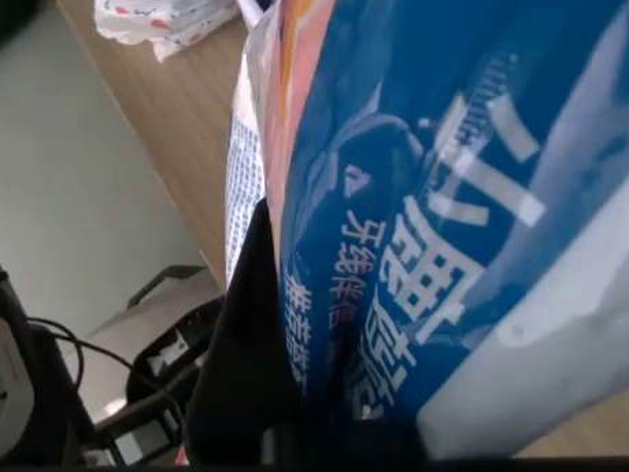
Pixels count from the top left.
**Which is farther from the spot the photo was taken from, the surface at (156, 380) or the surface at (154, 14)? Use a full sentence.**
Of the surface at (156, 380) and the surface at (154, 14), the more remote from the camera is the surface at (156, 380).

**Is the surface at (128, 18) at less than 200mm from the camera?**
No

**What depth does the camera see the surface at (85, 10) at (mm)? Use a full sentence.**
Looking through the camera, the surface at (85, 10) is about 512mm away.

